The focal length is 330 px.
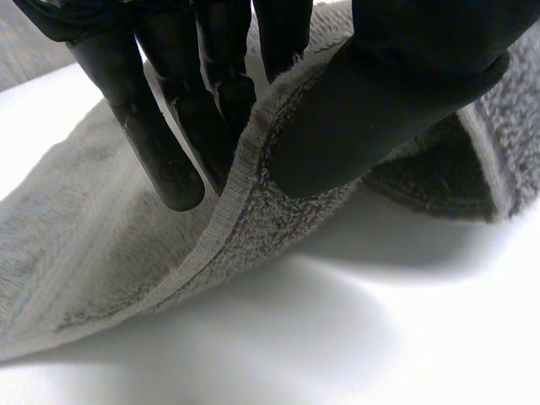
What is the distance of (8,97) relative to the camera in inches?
20.11

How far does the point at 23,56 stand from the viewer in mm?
554

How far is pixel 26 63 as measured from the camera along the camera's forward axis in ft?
1.839

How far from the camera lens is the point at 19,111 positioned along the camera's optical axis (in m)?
0.452

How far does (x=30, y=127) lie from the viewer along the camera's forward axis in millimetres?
405

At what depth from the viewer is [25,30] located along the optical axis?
0.549m

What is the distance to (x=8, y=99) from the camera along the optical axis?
0.506 meters

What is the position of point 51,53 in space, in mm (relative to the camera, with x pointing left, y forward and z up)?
(391, 586, 271)

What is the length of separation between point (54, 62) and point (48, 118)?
0.819ft

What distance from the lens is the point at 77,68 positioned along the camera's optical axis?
1.909ft

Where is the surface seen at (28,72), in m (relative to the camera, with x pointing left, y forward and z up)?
(0.417, 0.564, 0.229)
